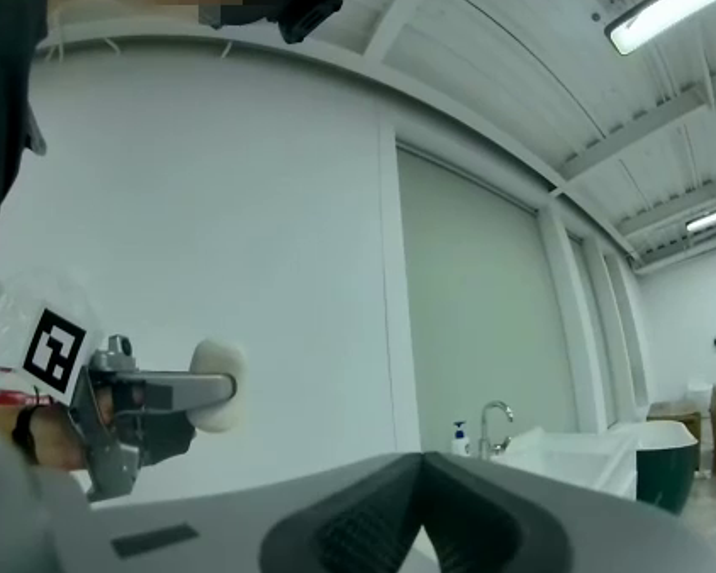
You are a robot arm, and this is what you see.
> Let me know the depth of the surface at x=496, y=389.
From the lens, the surface at x=496, y=389 is about 46 in away.
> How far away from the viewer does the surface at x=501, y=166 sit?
The distance between the camera and the surface at x=501, y=166 comes out to 67 in.
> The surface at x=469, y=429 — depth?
The camera is separated from the surface at x=469, y=429 by 40 in.
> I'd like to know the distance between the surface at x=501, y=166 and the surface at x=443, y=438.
Measured point to point, the surface at x=501, y=166 and the surface at x=443, y=438 are 75 in apart.
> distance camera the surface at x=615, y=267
The surface at x=615, y=267 lies at roughly 99 in from the camera.
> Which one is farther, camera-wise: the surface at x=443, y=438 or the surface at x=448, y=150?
Of the surface at x=443, y=438 and the surface at x=448, y=150, the more remote from the camera is the surface at x=448, y=150.
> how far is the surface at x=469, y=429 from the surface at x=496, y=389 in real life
A string stretched from the surface at x=496, y=389 to the surface at x=469, y=429 would measure 12 in.
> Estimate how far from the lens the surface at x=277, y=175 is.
The depth of the surface at x=277, y=175 is 37 in.
